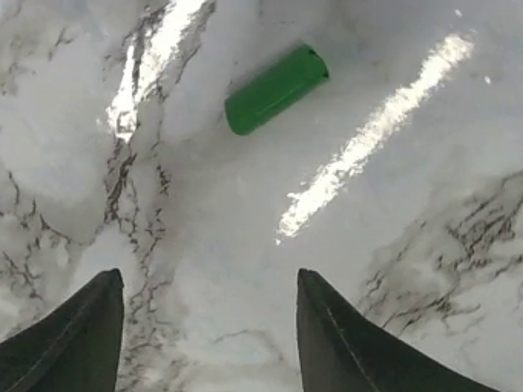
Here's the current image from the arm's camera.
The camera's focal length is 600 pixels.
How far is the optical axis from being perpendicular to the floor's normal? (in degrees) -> 53
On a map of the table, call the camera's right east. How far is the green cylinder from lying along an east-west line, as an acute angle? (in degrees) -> 38
